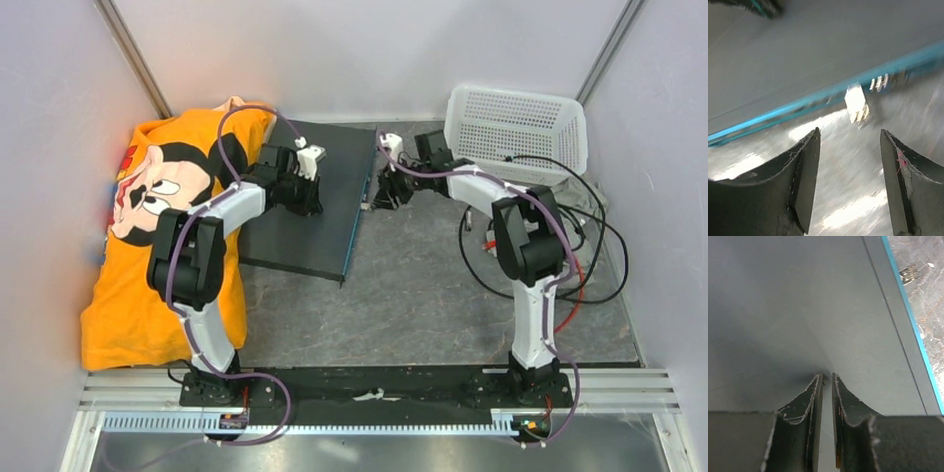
After a 2.1 in push forward along its pointing axis, is the end effector still shy of the switch @ column 855, row 100? Write 1 for yes and 0 for no. Answer: 0
